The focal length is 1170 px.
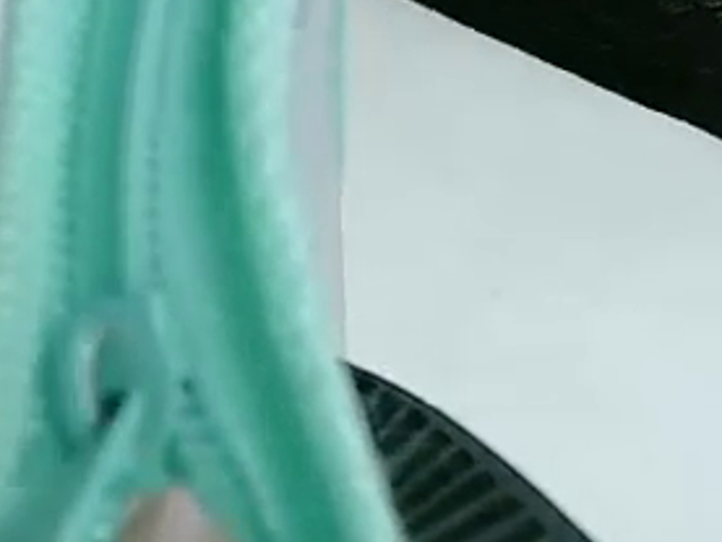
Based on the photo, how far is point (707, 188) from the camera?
0.443 m

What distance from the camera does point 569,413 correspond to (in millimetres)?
350

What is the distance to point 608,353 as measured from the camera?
37.1cm

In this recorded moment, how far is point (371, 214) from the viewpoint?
0.390m

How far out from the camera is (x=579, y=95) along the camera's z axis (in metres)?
0.469

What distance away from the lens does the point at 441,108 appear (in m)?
0.441

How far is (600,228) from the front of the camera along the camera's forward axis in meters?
0.412

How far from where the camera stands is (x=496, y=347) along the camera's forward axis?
0.361 metres

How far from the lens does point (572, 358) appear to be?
36.5cm
